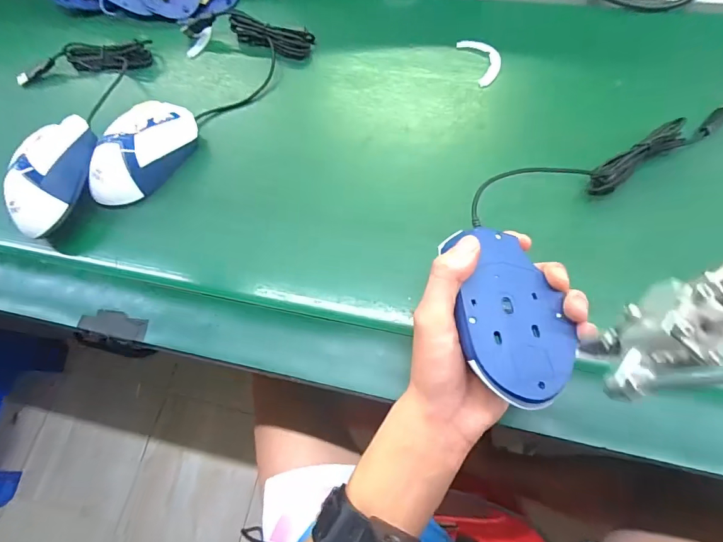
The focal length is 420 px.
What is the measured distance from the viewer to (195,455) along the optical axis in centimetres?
106.4

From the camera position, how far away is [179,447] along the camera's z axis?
1070mm

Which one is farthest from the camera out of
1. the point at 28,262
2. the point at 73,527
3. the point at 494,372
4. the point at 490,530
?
the point at 73,527

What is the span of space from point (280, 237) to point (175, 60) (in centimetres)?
27.1

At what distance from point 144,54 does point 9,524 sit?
48.95 inches

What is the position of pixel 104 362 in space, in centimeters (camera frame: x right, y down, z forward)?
(-75.2, 26.9, 122.1)

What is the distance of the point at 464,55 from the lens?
45.1cm

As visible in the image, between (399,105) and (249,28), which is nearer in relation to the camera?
(399,105)

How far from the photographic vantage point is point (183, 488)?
1045 mm

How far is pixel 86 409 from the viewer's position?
1.18 metres

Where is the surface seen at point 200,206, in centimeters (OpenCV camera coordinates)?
(-16.7, -6.7, 43.2)

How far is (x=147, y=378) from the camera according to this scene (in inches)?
45.52

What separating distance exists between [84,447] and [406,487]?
114.5 centimetres

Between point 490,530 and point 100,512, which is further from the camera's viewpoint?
point 100,512

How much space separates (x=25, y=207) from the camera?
1.250 feet

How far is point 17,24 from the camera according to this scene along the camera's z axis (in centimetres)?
70.5

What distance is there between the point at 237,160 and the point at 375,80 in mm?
172

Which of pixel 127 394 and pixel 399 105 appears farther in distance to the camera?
pixel 127 394

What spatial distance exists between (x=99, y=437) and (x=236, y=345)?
1.01m

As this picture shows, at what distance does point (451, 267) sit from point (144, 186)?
12.68 inches

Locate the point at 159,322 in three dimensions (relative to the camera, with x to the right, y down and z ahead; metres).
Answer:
(-0.173, 0.045, 0.357)

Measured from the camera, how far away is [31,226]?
0.39 metres

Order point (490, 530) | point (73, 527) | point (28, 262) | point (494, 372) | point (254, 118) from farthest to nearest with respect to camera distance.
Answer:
point (73, 527) → point (490, 530) → point (254, 118) → point (28, 262) → point (494, 372)
